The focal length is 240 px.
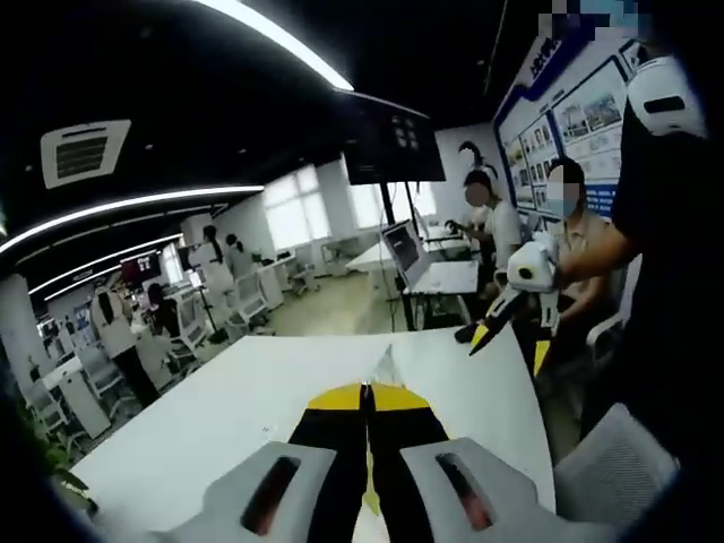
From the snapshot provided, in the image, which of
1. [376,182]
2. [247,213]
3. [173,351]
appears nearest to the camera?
[376,182]

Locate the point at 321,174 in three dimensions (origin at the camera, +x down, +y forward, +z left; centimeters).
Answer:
(-211.0, 485.9, 97.5)

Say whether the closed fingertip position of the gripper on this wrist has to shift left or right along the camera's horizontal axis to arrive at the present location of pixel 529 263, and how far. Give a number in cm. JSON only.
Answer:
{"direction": "right", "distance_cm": 22.7}

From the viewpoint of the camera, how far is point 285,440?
41.4 cm

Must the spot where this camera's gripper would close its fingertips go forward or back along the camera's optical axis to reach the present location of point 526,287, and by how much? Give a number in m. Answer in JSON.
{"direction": "forward", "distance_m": 0.176}

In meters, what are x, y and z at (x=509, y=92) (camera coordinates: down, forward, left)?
(-2.380, 2.066, -1.894)

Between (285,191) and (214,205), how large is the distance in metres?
1.994

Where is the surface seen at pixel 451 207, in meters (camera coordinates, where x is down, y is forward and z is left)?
(-1.188, 4.133, -1.576)

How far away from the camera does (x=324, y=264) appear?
201.34 inches

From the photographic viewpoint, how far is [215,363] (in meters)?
0.826

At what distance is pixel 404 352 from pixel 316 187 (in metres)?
4.879

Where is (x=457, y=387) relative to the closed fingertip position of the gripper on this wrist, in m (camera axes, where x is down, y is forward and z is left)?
(0.215, 0.353, -0.211)

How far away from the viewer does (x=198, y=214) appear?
16.547 ft

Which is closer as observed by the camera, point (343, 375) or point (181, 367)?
point (343, 375)

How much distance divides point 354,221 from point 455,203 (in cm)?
205.0

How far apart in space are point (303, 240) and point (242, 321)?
2.939m

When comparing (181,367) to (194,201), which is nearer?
(181,367)

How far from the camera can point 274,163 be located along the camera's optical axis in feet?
14.199

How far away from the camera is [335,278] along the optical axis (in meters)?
5.181

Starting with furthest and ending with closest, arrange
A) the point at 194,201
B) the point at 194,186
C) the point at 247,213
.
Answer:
the point at 247,213, the point at 194,201, the point at 194,186

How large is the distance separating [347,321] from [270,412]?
2387 mm

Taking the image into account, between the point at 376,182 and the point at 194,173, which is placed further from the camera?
the point at 194,173

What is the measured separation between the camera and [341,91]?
24.00 inches

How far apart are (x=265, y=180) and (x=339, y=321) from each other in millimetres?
4147

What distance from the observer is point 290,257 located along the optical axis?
465.8cm

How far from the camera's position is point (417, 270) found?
96.0 cm

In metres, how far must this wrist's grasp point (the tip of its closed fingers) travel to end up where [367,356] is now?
0.618
